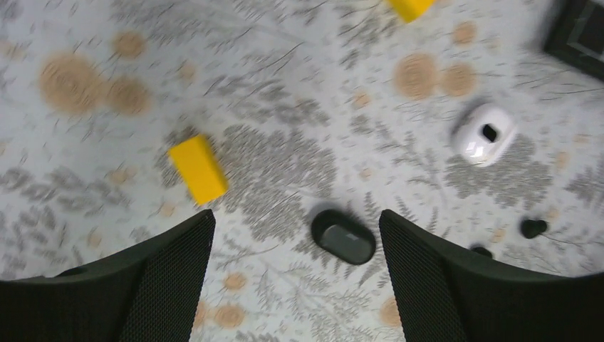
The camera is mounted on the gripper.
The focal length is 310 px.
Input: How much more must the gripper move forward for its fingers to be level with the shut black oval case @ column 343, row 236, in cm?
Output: About 4.9 centimetres
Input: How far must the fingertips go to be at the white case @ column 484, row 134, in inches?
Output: About 8.0 inches
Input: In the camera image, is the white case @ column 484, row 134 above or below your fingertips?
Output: Above
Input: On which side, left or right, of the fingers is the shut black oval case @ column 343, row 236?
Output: Right
